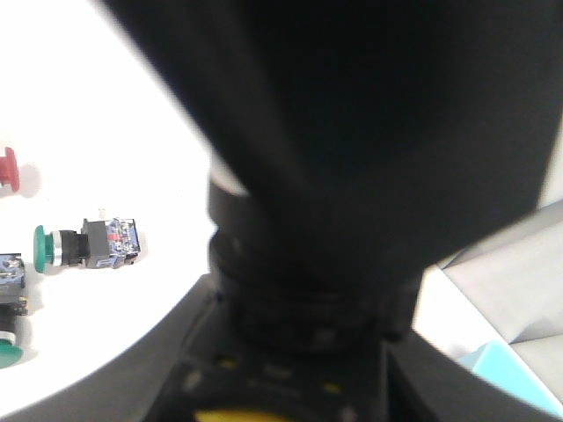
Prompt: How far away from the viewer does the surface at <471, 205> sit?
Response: I'd say 5.4 centimeters.

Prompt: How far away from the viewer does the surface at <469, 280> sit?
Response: I'd say 53.1 centimeters.

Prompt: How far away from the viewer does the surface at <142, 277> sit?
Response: I'd say 39.0 centimeters.

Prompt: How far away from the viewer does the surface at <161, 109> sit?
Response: I'd say 49.9 centimeters.

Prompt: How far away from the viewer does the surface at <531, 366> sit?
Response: I'd say 52.5 centimeters.

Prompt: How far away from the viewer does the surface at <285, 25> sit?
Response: I'd say 3.5 centimeters.

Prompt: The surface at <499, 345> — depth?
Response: 39.0 centimeters from the camera.

